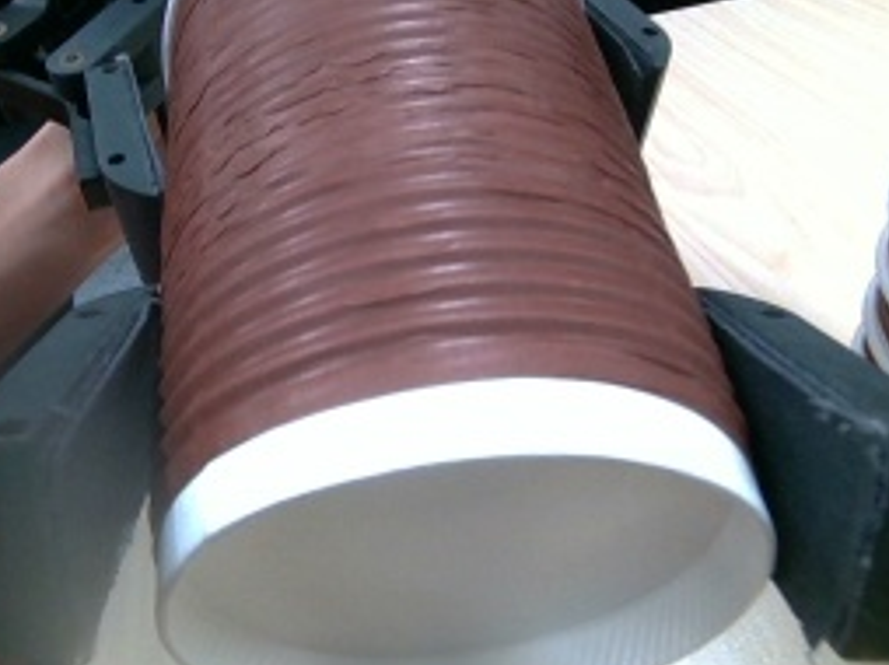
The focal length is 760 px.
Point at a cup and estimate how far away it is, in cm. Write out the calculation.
Location: (404, 222)
Endpoints: (162, 290), (691, 290)
Size in the image = 691 − 162 = 529 px
Actual size ≈ 6.3 cm
Depth = focal length × actual size / size in the image = 760 × 6.3 / 529 = 9.1 cm
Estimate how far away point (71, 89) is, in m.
0.140
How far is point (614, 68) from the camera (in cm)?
14.7
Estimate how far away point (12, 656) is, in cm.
6.4
